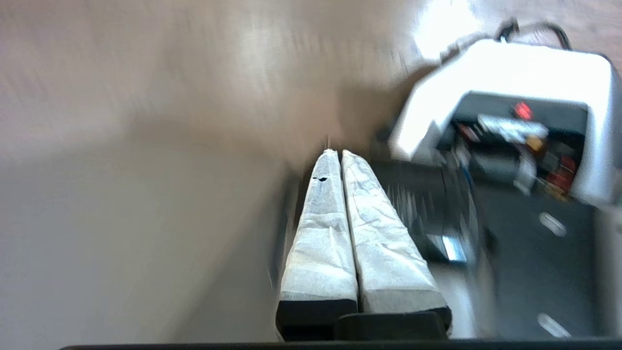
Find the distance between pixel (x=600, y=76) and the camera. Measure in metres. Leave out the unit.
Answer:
0.623
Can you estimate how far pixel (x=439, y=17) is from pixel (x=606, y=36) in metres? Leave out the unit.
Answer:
0.417
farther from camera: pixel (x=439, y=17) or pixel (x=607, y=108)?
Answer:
pixel (x=439, y=17)
